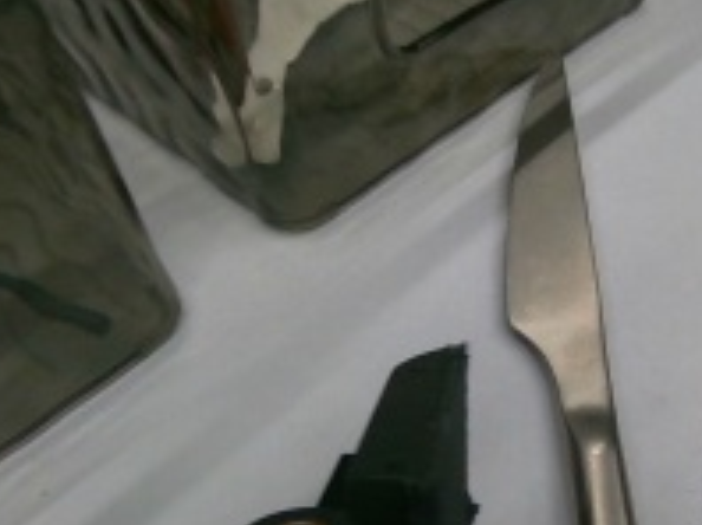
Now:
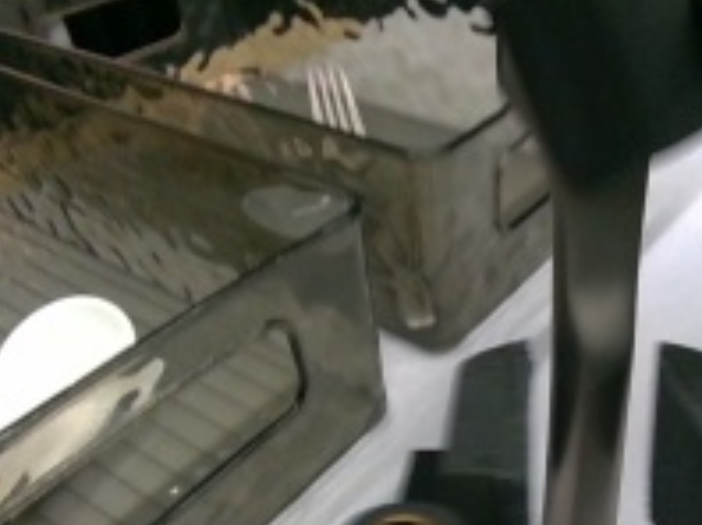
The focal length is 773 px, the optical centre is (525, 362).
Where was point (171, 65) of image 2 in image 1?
out of view
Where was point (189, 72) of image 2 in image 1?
out of view
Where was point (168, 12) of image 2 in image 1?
out of view
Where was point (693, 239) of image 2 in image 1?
out of view
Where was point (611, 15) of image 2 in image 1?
moved
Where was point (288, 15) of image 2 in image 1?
out of view
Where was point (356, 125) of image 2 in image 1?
out of view
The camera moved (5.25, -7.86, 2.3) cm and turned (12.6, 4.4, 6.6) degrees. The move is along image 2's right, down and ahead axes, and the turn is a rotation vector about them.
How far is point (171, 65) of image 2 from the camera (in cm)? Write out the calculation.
In image 1: out of view, so can't triangulate
Estimated depth: about 41.7 cm
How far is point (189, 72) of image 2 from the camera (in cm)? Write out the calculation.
In image 1: out of view, so can't triangulate
Estimated depth: about 42.7 cm
